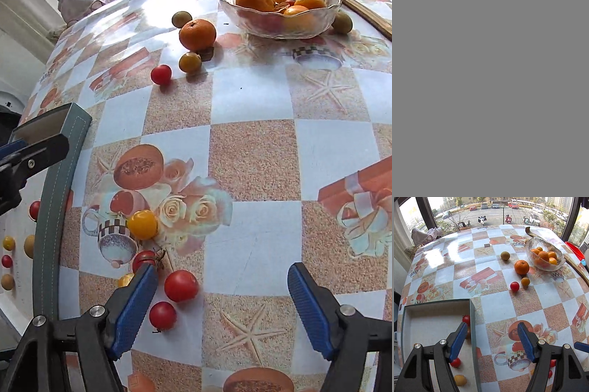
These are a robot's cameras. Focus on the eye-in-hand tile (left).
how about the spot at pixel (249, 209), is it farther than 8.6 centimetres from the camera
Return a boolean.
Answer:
True
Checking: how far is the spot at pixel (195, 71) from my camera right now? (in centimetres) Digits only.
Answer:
19
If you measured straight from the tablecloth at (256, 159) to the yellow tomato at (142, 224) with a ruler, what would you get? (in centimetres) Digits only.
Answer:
9
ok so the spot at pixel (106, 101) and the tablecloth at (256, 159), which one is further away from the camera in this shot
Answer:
spot at pixel (106, 101)
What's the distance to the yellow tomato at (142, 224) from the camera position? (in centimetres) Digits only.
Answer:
15
